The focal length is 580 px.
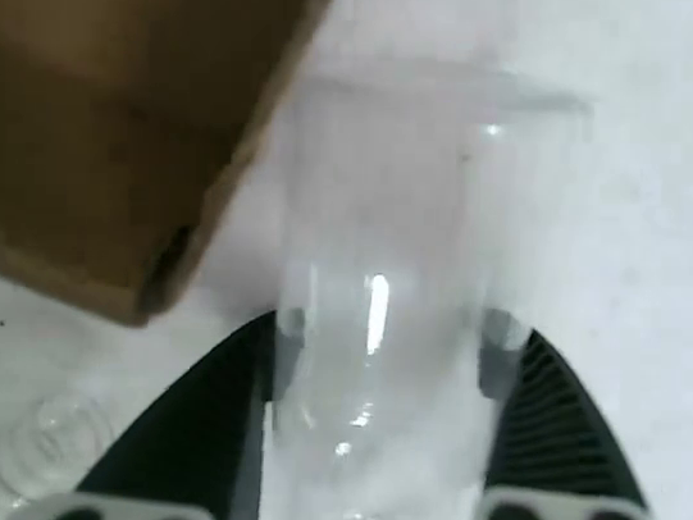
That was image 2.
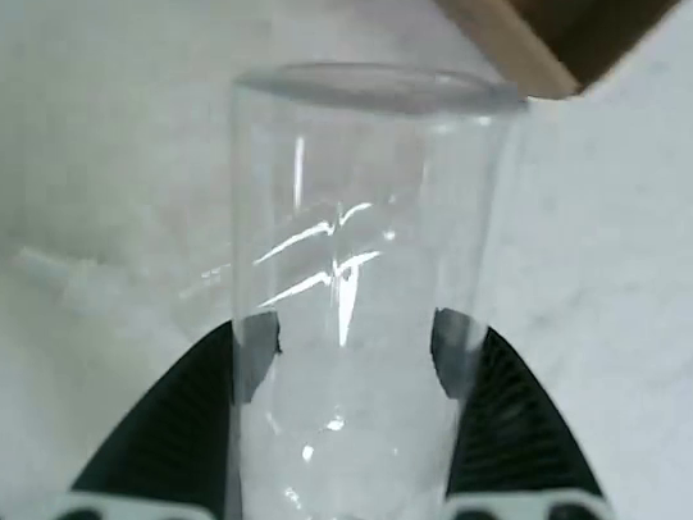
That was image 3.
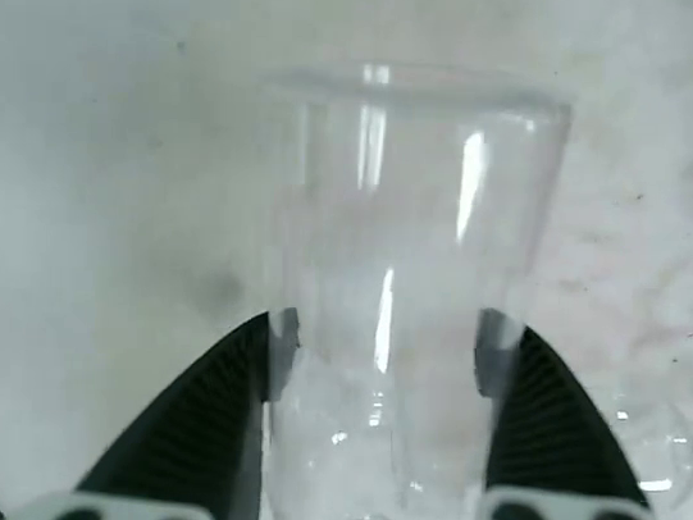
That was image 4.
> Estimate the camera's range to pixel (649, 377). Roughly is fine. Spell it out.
twenty centimetres
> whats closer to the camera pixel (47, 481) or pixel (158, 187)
pixel (158, 187)
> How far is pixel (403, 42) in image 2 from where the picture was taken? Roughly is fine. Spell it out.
eleven centimetres
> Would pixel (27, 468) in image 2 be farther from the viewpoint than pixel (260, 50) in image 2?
yes
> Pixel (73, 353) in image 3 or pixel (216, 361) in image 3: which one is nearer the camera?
pixel (216, 361) in image 3
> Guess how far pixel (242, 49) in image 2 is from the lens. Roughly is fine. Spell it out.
eleven centimetres
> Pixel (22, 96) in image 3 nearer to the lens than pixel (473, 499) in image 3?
no
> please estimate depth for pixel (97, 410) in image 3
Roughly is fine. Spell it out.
twenty-six centimetres
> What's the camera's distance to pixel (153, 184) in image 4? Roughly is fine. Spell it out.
eighteen centimetres
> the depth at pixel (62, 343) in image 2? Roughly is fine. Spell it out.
thirteen centimetres
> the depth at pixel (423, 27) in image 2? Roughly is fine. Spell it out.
eleven centimetres
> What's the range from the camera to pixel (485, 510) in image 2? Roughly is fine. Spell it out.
eight centimetres
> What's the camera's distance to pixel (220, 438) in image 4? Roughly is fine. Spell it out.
nine centimetres
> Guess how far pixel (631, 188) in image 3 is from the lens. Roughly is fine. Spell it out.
twenty-four centimetres
